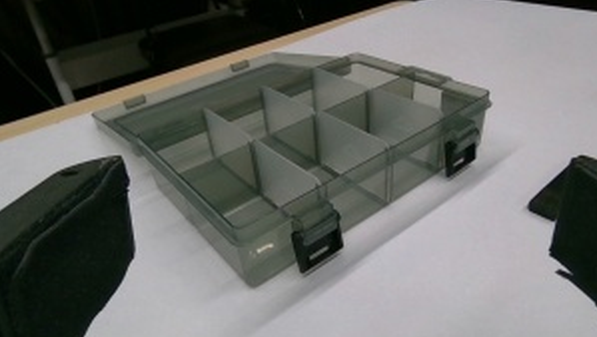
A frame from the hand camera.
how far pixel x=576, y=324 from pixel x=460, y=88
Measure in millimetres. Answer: 169 millimetres.
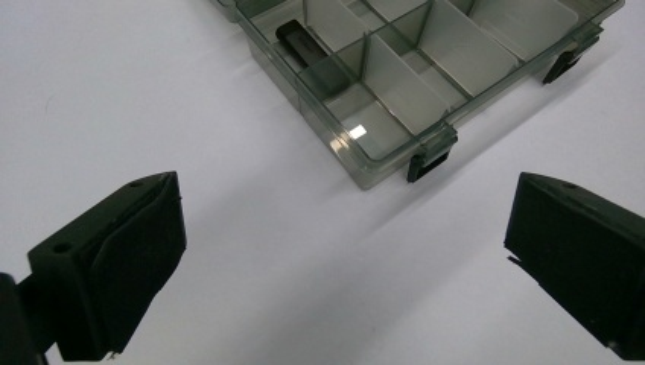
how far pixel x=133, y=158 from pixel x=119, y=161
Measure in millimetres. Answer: 8 millimetres.
